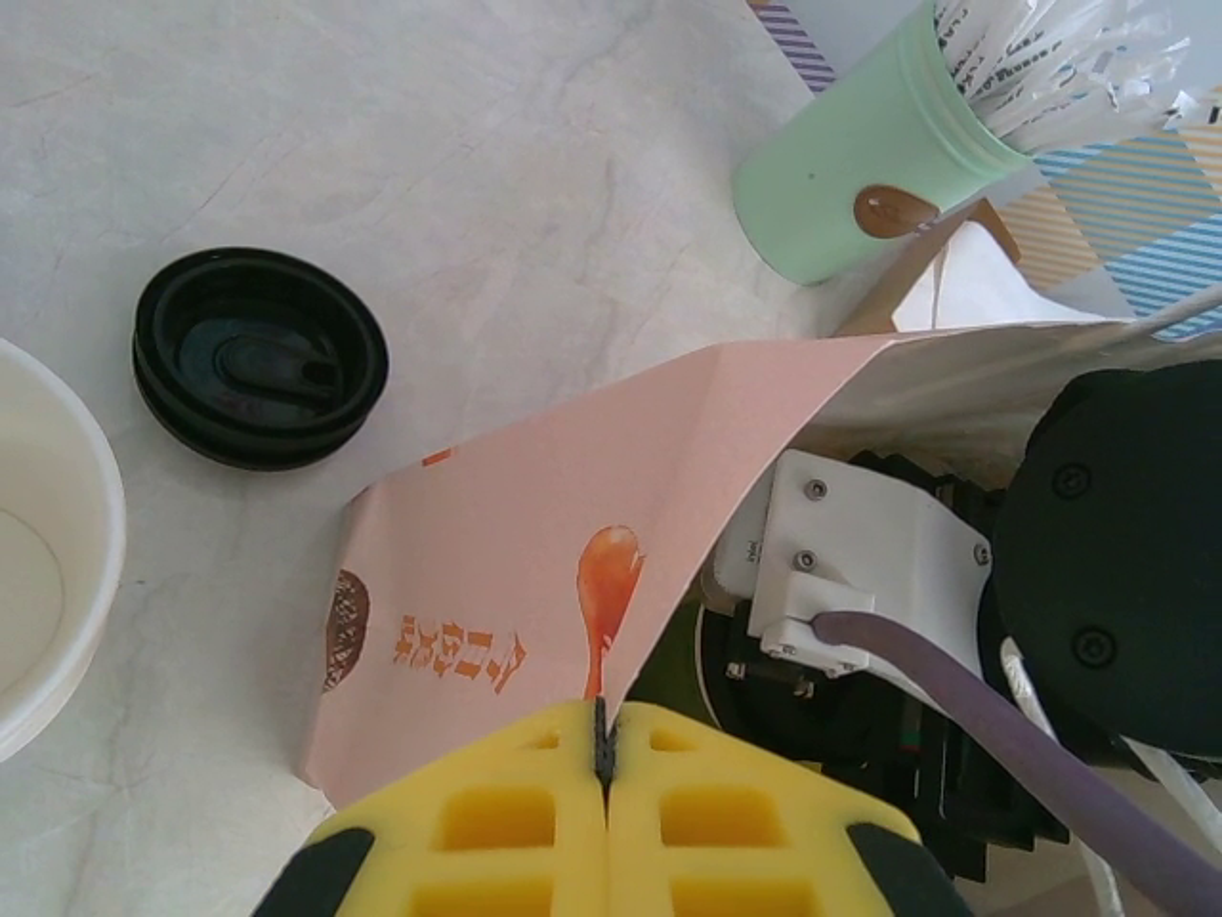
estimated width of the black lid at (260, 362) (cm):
9.0
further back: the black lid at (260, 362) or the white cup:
black lid
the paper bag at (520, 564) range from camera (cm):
15.3
